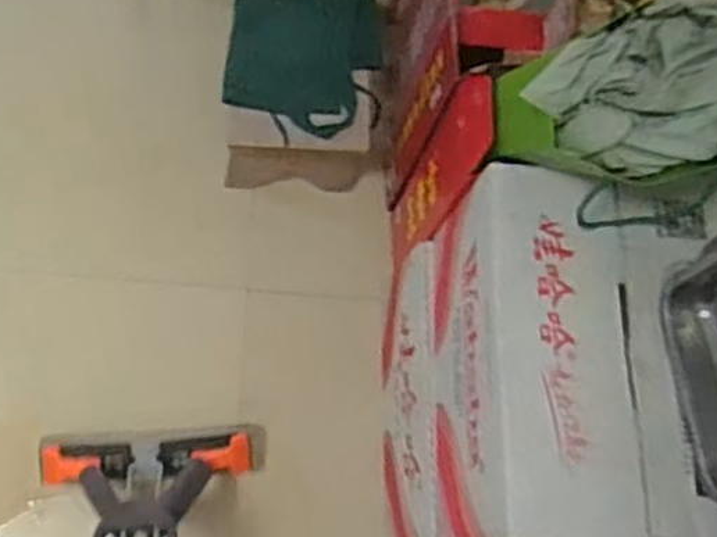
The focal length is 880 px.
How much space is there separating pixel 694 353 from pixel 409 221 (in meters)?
0.446

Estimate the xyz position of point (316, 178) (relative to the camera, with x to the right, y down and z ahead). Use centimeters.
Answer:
(-7.1, -13.7, 132.4)

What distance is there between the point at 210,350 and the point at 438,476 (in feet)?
1.257

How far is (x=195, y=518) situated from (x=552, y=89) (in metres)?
0.756

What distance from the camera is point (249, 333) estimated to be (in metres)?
1.249

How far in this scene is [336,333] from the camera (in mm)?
1260

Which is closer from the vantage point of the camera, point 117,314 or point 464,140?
point 464,140

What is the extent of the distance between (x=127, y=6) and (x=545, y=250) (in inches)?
34.66

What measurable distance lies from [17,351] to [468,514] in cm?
68.8

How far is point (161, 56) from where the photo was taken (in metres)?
1.412

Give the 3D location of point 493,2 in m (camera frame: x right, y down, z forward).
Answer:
(0.161, -0.335, 1.128)

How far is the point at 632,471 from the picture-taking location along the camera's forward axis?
2.830ft

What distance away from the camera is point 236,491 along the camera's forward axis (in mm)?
1211

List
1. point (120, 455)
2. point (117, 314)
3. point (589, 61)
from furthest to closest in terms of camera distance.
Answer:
1. point (117, 314)
2. point (120, 455)
3. point (589, 61)

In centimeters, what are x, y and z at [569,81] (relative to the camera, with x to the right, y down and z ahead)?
(17.2, -16.0, 77.8)

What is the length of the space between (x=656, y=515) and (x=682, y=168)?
1.027 ft

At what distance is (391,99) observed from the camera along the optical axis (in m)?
1.353

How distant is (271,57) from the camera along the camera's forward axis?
3.923 ft

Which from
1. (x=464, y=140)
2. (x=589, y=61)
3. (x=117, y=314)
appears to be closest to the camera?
(x=589, y=61)

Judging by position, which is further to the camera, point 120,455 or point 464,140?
point 120,455

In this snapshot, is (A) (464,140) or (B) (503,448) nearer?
(B) (503,448)

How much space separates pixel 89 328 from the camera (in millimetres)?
1252

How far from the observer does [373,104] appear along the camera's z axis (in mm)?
1202
